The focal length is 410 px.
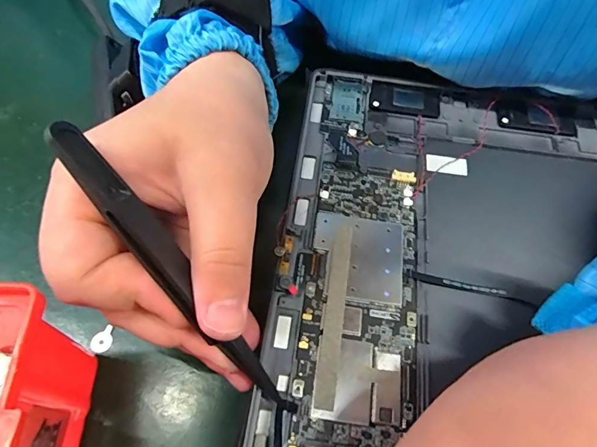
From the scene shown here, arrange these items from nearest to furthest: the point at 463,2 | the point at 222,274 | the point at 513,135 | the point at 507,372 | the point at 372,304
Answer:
the point at 507,372, the point at 222,274, the point at 372,304, the point at 463,2, the point at 513,135

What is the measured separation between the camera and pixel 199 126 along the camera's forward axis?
0.133 m

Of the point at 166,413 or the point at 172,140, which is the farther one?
the point at 166,413

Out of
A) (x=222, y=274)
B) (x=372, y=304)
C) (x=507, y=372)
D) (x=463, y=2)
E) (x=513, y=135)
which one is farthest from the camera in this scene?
(x=513, y=135)

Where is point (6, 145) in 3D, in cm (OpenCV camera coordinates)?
(-16.1, -4.3, 22.4)

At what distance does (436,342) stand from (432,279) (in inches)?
1.05

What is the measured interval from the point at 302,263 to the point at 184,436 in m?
0.086

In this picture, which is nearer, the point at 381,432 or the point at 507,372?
the point at 507,372

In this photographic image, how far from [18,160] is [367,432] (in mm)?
219

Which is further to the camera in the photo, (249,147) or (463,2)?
(463,2)

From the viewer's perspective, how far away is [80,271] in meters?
0.120

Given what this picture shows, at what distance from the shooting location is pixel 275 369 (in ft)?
0.509

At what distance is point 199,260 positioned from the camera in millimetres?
123

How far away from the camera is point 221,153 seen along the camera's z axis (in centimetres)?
13.1

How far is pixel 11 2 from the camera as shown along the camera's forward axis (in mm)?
297

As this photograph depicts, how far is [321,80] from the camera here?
22.6 centimetres

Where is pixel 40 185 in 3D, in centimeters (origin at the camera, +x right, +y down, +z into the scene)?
(-13.4, -2.0, 21.0)

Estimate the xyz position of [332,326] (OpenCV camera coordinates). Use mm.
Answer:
(13, 40, 160)

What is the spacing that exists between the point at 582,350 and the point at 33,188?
23.6cm

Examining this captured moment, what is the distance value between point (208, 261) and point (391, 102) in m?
0.146

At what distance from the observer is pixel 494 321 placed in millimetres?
167

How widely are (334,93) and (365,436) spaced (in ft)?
0.546

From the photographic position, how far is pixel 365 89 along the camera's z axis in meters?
0.223
